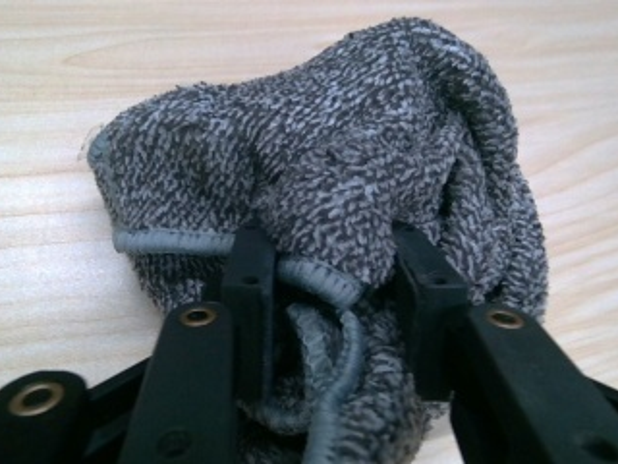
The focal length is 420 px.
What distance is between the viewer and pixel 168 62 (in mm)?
162

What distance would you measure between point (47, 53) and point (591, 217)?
0.218 metres

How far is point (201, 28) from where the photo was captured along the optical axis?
0.174m

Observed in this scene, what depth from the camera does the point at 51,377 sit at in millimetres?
59

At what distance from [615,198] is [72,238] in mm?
201

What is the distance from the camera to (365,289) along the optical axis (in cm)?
8.7

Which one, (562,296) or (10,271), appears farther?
(562,296)

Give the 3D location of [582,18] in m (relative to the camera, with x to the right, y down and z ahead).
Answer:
(0.145, -0.113, 0.228)

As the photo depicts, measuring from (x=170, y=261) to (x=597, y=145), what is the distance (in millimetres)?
184

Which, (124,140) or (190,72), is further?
(190,72)

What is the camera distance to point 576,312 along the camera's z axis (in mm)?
145

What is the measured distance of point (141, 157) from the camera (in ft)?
0.312

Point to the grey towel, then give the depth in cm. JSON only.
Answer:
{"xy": [335, 184], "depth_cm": 8.7}

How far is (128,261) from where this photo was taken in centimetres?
12.4

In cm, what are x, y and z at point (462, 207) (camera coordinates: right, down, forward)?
(3.6, -0.6, 10.1)

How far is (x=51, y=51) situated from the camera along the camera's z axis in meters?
0.154

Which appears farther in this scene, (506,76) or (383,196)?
(506,76)

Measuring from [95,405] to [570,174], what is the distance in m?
0.185
